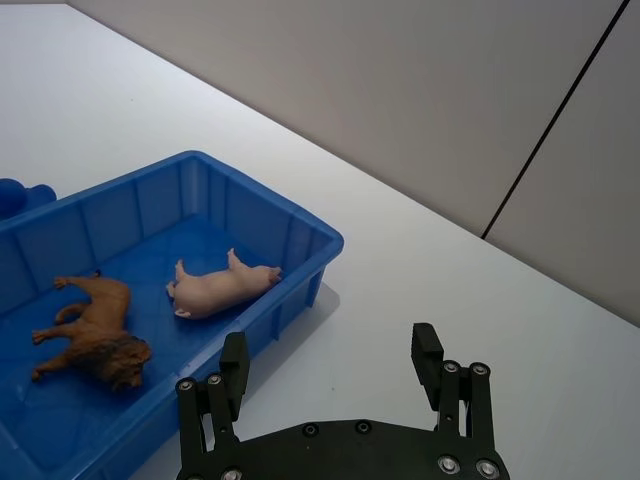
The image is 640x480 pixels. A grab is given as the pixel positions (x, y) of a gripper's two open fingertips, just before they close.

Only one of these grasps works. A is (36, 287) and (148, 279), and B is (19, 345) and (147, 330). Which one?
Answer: B

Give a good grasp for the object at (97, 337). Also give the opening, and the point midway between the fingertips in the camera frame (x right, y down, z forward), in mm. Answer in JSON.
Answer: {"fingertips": [[14, 370], [149, 323]], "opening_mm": 84, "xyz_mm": [-161, 73, 273]}

